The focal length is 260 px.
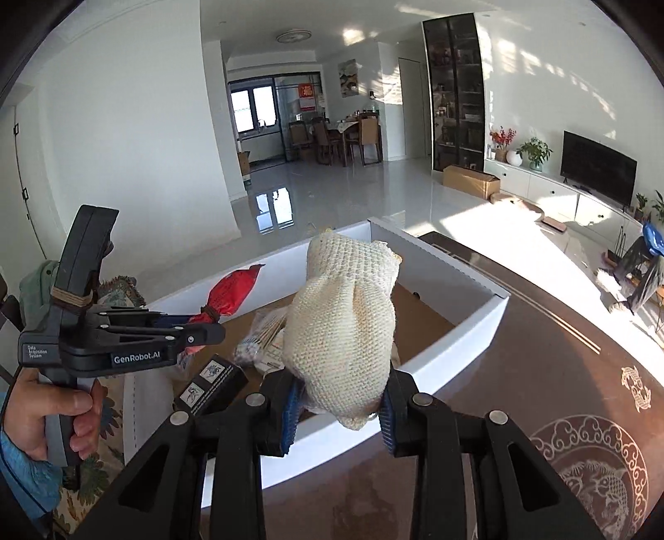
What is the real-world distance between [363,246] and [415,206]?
93.93 inches

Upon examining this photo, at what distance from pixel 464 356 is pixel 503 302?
0.292ft

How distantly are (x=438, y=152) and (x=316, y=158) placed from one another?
7.798 feet

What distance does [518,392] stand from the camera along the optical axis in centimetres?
27.1

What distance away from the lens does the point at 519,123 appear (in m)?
1.810

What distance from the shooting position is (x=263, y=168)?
4.575m

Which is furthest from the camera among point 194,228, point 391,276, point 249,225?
point 249,225

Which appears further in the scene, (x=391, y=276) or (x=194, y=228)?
(x=194, y=228)

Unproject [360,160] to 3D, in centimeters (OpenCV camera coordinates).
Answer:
(39.6, -214.4, 400.1)

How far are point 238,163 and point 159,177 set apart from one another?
5.646 feet

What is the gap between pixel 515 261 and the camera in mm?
1402

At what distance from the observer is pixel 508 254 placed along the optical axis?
147.7cm

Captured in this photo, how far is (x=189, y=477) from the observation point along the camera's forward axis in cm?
5.0

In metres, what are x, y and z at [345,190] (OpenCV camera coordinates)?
(0.101, -1.106, 2.856)

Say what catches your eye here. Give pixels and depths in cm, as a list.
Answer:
- black box (211, 384): 29.4 cm
- box wall (457, 344): 24.9 cm
- cream knitted glove (344, 332): 9.7 cm
- dark table (540, 332): 34.2 cm

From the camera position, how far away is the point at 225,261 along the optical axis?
69.69 inches

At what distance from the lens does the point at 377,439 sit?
0.264 meters

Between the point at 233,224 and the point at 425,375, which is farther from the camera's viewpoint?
the point at 233,224
